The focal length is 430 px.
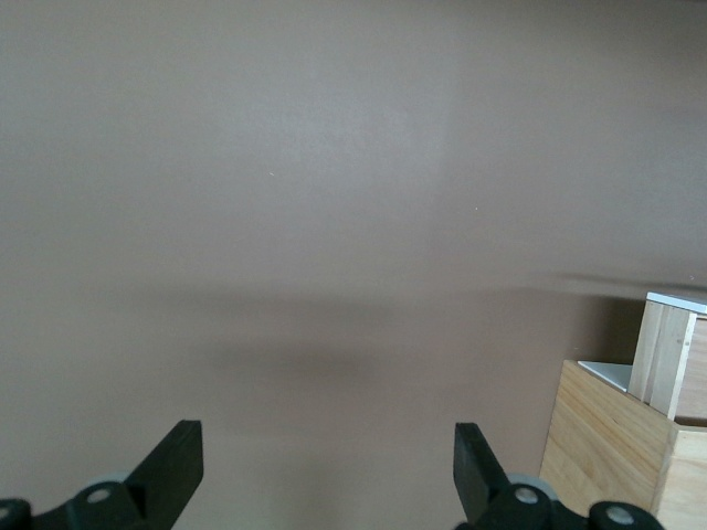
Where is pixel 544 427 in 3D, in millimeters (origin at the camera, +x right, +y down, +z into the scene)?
(292, 247, 663)

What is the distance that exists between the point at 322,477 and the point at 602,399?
0.41 metres

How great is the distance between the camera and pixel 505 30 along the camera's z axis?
1.811ft

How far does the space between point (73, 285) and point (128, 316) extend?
0.257 ft

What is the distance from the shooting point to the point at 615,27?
0.57 meters

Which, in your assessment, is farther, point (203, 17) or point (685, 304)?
point (203, 17)

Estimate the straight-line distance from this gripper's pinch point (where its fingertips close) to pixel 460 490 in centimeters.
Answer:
5.1

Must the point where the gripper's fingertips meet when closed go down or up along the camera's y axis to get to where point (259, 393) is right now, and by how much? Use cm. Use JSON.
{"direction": "down", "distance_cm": 11.3}

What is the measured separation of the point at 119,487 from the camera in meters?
0.11

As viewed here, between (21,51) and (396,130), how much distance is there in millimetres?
454

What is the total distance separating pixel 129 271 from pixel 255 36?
33.7 cm

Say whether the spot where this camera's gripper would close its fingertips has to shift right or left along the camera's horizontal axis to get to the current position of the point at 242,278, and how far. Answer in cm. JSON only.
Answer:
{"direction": "left", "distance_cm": 14.3}

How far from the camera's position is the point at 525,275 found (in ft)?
2.02

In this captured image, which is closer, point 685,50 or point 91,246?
point 91,246

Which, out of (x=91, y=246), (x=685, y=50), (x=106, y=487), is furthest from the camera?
(x=685, y=50)

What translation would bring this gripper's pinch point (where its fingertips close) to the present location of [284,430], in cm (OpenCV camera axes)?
(-9.5, 17.1, 45.6)

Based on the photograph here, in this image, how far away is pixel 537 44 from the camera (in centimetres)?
56.0

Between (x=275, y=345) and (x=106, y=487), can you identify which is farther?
(x=275, y=345)

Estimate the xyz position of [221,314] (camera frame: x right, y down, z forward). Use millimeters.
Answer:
(-183, 60, 579)

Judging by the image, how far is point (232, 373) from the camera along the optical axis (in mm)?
596

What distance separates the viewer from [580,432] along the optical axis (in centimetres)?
58.9

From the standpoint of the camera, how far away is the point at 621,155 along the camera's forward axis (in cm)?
59.9

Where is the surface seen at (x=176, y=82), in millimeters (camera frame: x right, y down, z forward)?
(-222, -230, 522)

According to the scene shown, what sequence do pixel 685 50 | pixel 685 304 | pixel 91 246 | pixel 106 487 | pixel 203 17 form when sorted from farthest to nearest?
pixel 685 50
pixel 91 246
pixel 203 17
pixel 685 304
pixel 106 487

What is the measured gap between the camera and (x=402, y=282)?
59.8 centimetres

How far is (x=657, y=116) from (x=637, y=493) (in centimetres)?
49.3

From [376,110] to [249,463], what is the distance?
0.53m
